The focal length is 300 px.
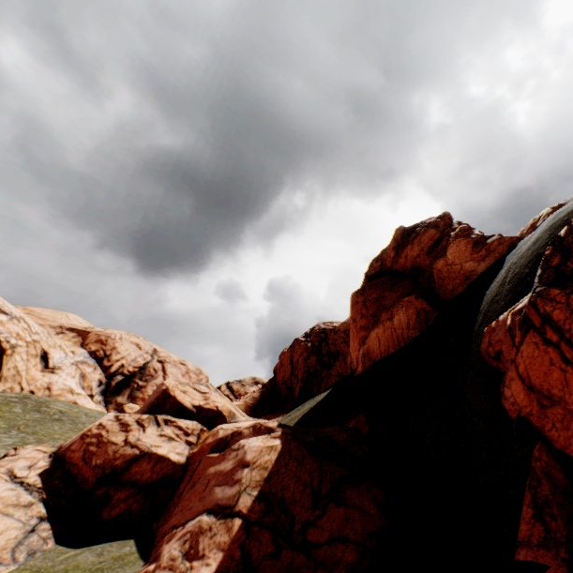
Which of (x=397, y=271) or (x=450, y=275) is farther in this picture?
(x=397, y=271)

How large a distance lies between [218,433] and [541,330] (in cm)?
1348

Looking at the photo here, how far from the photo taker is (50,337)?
152 feet

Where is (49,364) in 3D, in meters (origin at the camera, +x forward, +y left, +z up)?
(44.50, 34.45, -11.32)

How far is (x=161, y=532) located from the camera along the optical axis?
10.8 metres

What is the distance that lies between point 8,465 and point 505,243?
2481 cm

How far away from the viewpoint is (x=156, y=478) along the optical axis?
43.1 feet

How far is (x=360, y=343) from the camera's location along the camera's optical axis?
2204 cm

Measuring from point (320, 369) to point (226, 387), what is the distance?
3787cm

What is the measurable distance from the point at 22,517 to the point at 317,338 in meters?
33.0

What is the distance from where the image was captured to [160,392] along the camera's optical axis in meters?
18.1

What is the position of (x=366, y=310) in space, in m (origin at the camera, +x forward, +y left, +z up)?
(21.48, -5.75, -1.75)

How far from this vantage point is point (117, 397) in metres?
54.7

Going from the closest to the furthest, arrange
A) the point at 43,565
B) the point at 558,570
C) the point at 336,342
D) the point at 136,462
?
the point at 558,570
the point at 43,565
the point at 136,462
the point at 336,342

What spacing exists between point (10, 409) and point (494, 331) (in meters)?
36.9

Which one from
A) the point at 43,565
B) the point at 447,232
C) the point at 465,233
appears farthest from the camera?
the point at 447,232

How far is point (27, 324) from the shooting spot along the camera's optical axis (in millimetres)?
40227

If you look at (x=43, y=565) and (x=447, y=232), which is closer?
(x=43, y=565)

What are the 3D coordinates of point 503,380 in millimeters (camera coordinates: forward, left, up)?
(7272, -5299, -2291)

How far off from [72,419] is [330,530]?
3049 cm

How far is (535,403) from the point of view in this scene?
580 cm

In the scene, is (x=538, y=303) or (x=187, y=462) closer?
(x=538, y=303)

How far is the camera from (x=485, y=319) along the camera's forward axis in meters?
9.71
